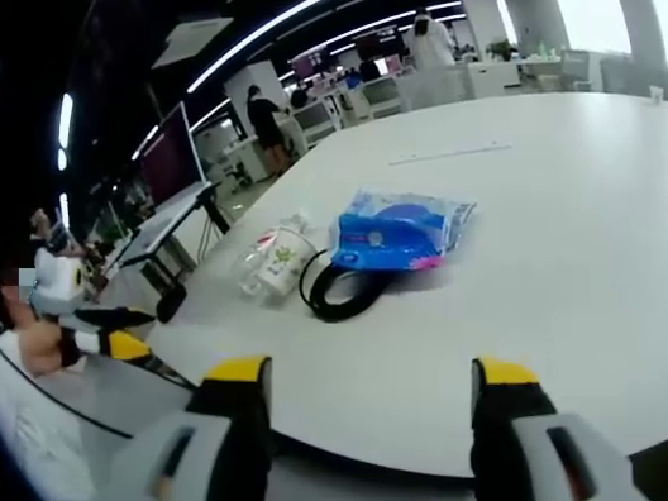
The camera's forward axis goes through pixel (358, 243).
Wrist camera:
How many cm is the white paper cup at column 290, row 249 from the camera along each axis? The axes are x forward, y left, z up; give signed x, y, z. (34.6, 10.5, -0.8)
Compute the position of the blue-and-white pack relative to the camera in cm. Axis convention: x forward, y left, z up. (32.8, -2.2, 1.6)
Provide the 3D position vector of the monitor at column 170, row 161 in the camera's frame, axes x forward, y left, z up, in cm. (57.2, 56.4, 23.5)
